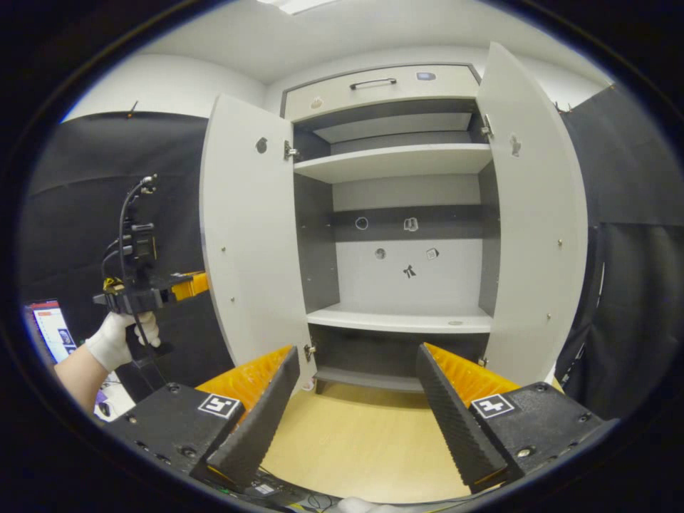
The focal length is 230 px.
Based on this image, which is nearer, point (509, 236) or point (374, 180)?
point (509, 236)

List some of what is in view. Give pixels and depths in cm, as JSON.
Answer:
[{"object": "wooden floor", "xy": [360, 434], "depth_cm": 47.2}, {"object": "cabinet", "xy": [396, 160], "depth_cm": 48.0}]

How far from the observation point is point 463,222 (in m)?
0.609

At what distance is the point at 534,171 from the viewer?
0.634 ft

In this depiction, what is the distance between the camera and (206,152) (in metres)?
0.292

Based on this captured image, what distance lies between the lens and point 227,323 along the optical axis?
365 millimetres

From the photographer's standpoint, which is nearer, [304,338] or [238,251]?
[238,251]

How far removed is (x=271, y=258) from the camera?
0.481 m

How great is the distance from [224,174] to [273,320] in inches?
14.23

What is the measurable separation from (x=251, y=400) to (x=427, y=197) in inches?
27.27

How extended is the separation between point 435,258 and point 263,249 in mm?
496

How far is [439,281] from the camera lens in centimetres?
66.8

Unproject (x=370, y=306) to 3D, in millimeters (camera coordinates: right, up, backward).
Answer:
(95, -191, -754)

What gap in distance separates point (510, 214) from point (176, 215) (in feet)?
3.423

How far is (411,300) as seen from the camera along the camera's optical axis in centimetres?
71.3

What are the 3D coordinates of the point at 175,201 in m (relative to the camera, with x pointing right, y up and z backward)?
(-0.671, 0.254, -0.713)

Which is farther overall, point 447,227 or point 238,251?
point 447,227

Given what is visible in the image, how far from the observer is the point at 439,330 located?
0.496 m
